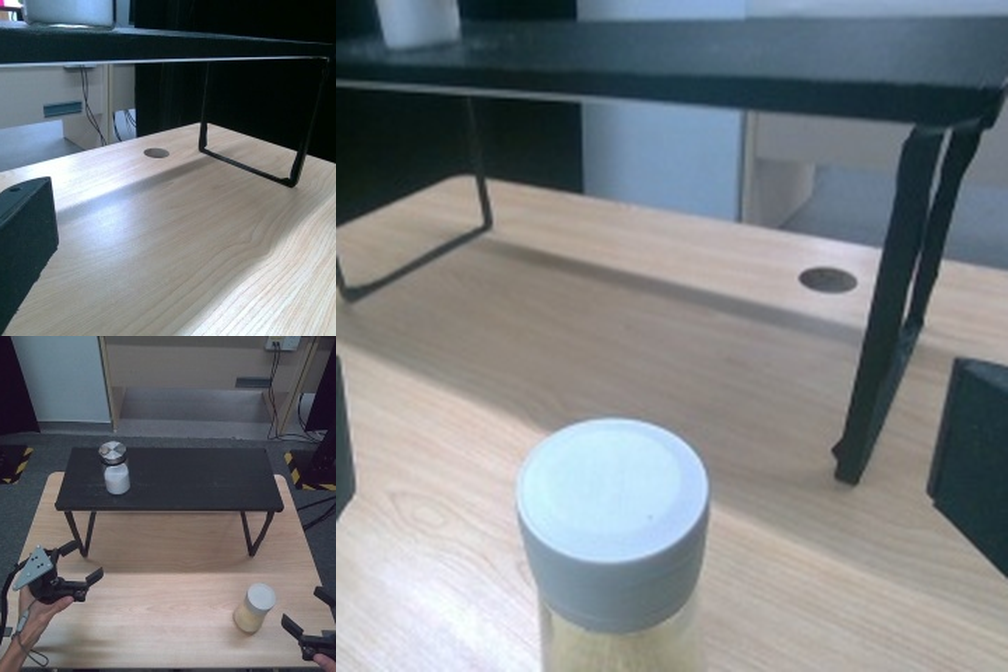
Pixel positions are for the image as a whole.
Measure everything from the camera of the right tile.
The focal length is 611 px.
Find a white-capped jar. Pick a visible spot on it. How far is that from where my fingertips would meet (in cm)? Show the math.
Where the fingertips would meet: pixel (632, 371), depth ≈ 11.2 cm
White-capped jar: pixel (614, 552), depth ≈ 19.7 cm
Forward = object depth − fingertip depth = 19.7 − 11.2 = 8.5 cm
Right of the fingertips ≈ 0.1 cm
Down from the fingertips ≈ 6.4 cm
Distance = √(forward² + right² + down²) = √(8.5² + 0.1² + 6.4²) = 10.6 cm
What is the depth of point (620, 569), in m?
0.196
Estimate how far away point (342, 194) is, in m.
1.561
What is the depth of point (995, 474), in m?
0.079
